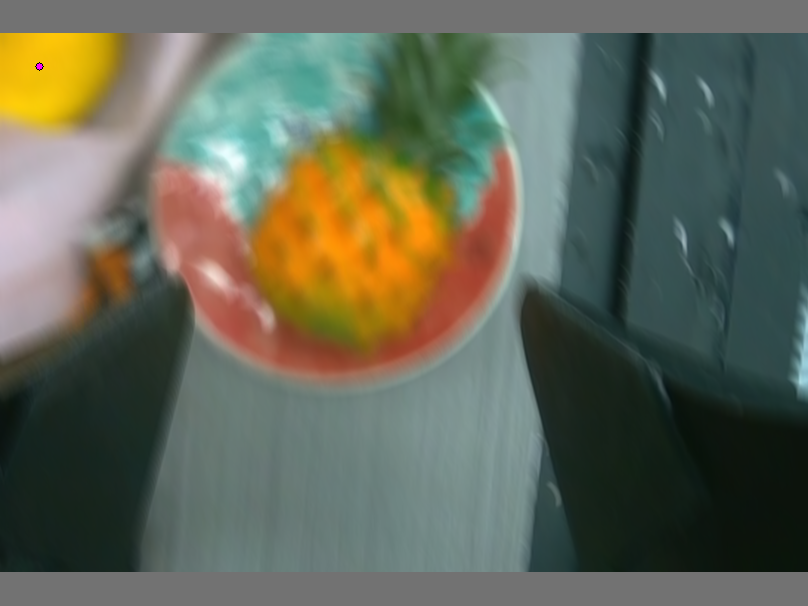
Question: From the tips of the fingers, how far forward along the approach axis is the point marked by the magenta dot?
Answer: 20.7 cm

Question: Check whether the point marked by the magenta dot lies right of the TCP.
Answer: Nope

